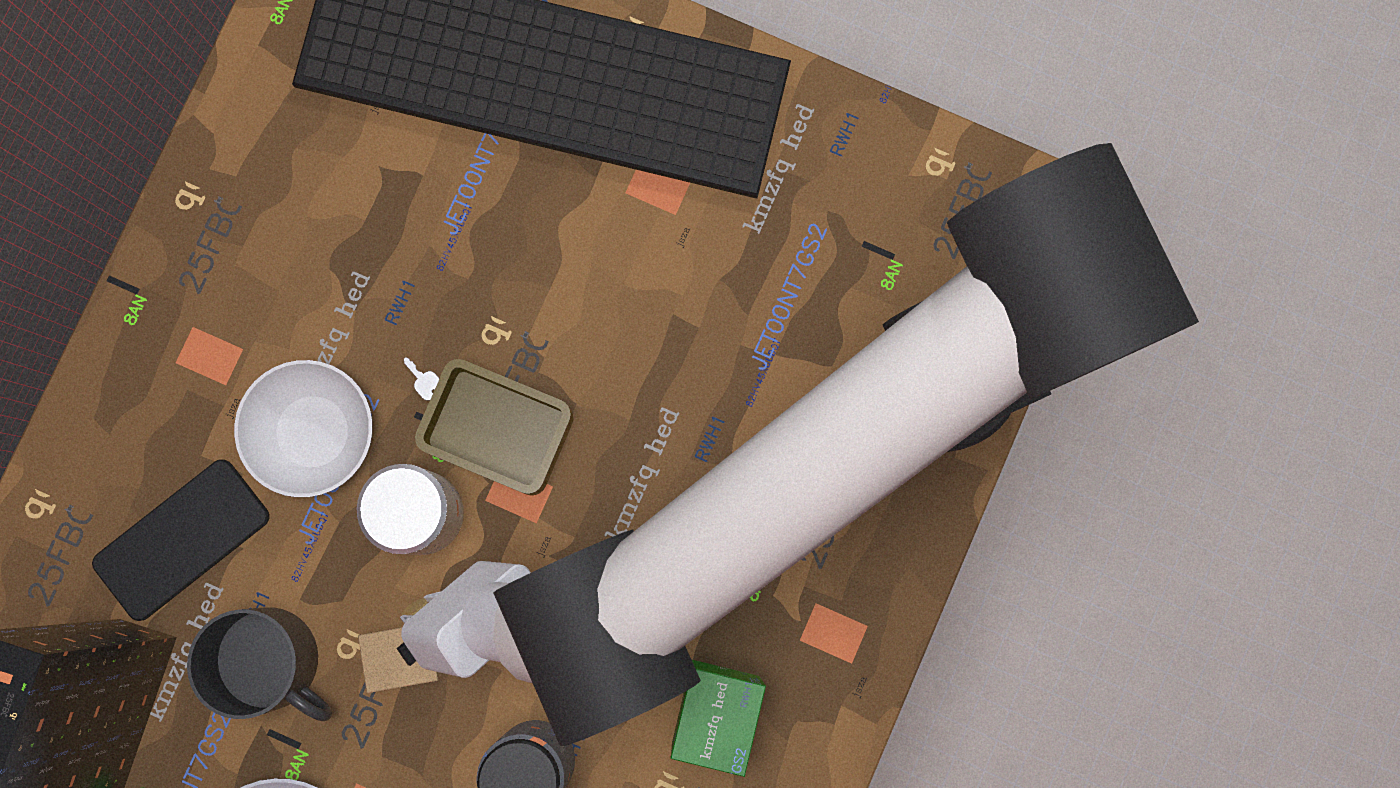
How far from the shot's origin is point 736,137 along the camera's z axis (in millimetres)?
1462

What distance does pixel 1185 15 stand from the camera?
2314mm

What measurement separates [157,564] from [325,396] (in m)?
0.21

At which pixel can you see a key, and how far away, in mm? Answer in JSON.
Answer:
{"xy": [423, 380], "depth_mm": 1448}

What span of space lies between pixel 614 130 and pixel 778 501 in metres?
0.60

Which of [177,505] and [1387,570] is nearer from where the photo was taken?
[177,505]

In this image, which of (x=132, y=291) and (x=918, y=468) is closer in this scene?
(x=918, y=468)

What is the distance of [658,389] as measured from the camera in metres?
1.45

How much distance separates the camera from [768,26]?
2.31m

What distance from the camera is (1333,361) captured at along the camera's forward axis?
2.26 metres

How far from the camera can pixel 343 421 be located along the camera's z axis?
1442 millimetres

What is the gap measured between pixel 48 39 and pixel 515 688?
69.1 cm

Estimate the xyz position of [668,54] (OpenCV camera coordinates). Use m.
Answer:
(-0.029, -0.308, 1.467)

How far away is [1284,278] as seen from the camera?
2.27 m

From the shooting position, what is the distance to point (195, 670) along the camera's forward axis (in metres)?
1.35

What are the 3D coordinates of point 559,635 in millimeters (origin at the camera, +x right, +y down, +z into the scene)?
(-88, 152, 1019)

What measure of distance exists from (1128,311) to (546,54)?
767mm

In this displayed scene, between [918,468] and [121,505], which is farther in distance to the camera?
[121,505]

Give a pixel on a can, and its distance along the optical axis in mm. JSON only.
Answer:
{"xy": [409, 510], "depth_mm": 1328}
